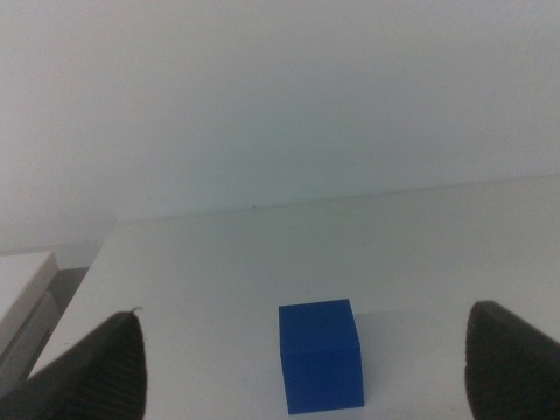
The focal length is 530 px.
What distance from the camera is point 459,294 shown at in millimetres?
441

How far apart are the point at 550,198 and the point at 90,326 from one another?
49.1cm

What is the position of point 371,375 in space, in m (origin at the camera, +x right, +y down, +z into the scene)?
(0.064, 0.116, 0.369)

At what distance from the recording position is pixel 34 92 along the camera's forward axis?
23.40 inches

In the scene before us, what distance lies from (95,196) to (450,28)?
45.3 centimetres

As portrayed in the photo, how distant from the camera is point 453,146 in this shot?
62.1 centimetres

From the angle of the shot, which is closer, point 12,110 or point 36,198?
point 12,110

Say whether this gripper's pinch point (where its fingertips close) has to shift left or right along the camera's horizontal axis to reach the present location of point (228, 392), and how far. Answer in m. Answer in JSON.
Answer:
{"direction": "left", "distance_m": 0.043}

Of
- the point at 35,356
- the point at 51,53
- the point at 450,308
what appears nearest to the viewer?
the point at 450,308

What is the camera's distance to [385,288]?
0.462 m

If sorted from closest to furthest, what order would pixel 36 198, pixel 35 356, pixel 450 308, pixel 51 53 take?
pixel 450 308
pixel 35 356
pixel 51 53
pixel 36 198

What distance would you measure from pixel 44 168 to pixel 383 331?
1.461 feet

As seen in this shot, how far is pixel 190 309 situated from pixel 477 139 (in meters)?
0.385

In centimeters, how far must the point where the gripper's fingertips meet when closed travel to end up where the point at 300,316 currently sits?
23.5

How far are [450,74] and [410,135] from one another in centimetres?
8.1

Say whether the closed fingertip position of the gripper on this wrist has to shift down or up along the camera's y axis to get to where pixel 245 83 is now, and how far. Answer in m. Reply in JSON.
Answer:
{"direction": "up", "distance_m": 0.170}

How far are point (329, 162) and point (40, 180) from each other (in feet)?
1.133

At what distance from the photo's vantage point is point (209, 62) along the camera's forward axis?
0.580 meters

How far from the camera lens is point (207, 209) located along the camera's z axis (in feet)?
2.153

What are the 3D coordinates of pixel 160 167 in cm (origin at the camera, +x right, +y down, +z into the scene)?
(-14.2, -5.1, 63.2)

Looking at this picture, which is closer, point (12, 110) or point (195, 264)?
point (195, 264)

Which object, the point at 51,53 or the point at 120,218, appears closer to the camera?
the point at 51,53

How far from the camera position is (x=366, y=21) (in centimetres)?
56.2

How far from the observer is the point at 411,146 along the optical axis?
24.46 inches

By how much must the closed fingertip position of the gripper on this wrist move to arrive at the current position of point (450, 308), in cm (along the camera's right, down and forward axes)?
(13.2, 5.1, 30.7)

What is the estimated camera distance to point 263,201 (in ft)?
2.139

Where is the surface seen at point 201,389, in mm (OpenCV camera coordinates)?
(-56, 128, 379)
